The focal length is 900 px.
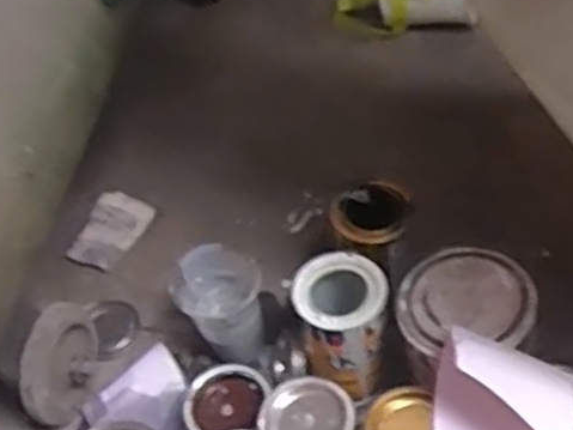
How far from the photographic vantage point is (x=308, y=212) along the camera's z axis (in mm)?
991

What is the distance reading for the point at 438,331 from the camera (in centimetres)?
68.4

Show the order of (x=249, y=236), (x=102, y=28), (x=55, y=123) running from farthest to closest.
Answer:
(x=249, y=236), (x=102, y=28), (x=55, y=123)

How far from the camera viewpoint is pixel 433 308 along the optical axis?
0.70 metres

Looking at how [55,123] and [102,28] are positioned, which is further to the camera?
[102,28]

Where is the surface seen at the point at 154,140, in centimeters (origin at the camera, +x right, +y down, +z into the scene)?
(-14.6, -8.1, 103.9)

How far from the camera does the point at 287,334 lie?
2.738ft

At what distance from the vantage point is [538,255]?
0.89 meters

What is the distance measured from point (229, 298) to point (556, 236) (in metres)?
0.34

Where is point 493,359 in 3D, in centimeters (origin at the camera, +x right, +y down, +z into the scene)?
(14.6, 10.2, 61.8)

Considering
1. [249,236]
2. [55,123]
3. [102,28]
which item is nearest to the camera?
[55,123]

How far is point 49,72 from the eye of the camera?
2.147ft

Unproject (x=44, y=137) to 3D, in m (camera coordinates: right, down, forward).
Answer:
(-0.169, -0.053, 0.660)

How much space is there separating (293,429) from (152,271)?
345 millimetres

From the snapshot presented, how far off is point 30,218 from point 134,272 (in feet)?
1.06

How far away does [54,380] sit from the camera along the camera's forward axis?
0.80m

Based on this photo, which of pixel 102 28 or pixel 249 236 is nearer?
pixel 102 28

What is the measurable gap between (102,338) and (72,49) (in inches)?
13.30

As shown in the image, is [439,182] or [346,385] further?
[439,182]

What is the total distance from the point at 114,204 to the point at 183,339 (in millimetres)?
190

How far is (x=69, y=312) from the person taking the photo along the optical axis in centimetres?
83.6

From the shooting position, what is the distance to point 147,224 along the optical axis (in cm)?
100.8

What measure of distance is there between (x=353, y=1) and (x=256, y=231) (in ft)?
1.23
